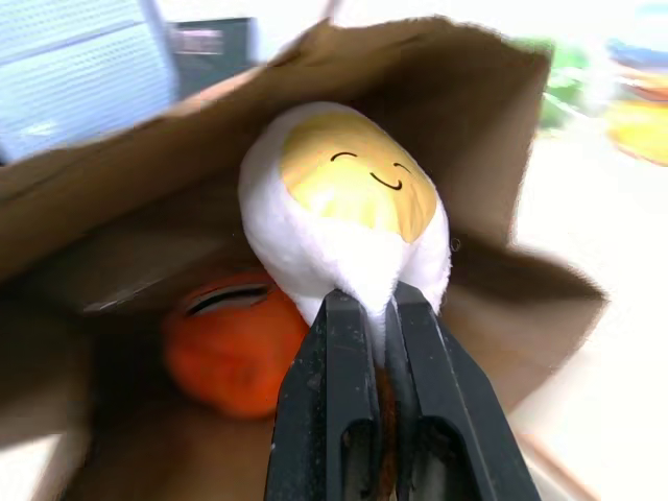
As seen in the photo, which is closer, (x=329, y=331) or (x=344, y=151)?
(x=329, y=331)

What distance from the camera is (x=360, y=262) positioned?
8.7cm

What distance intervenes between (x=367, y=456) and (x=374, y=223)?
0.048 meters

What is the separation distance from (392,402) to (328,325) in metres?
0.017

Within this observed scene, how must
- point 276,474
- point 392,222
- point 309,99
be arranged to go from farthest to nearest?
1. point 309,99
2. point 392,222
3. point 276,474

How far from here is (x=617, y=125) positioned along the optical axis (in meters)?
0.308

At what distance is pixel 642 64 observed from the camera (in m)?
0.308

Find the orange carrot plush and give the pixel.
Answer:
(235,350)

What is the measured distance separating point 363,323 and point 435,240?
0.044m

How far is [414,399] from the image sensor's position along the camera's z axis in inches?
2.48

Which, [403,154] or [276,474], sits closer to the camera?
[276,474]

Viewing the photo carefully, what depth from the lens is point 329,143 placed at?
103 mm

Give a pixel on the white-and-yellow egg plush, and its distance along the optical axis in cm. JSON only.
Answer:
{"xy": [350, 209], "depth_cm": 9.2}

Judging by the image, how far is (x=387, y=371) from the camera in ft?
0.238

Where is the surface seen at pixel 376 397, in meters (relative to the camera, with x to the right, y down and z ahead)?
(0.007, 0.023, 0.063)

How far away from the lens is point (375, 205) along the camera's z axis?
0.306 feet

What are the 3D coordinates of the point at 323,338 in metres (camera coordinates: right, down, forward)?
(-0.001, 0.016, 0.075)

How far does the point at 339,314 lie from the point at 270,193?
3.9 cm

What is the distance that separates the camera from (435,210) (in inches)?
4.41
